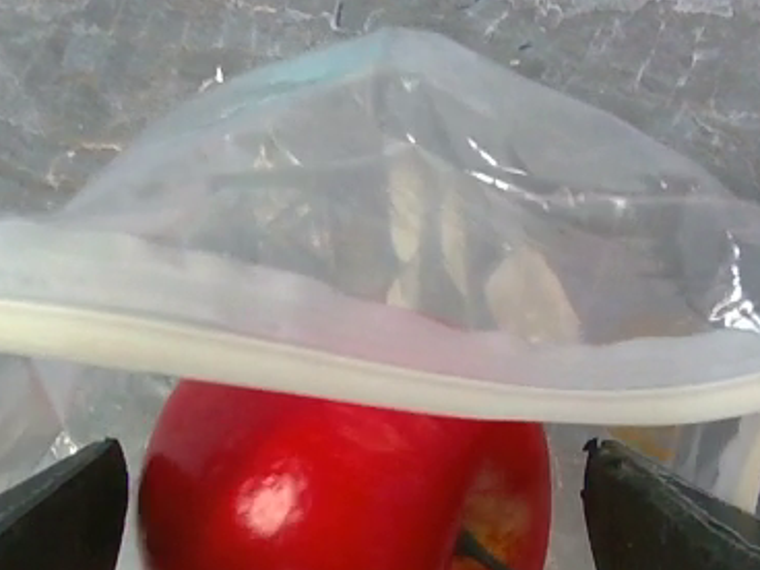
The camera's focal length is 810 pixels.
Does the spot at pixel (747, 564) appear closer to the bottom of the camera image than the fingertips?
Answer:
Yes.
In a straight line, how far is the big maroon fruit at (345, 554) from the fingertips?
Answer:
Roughly 2.8 centimetres.
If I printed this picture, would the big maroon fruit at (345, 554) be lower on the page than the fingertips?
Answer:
Yes.
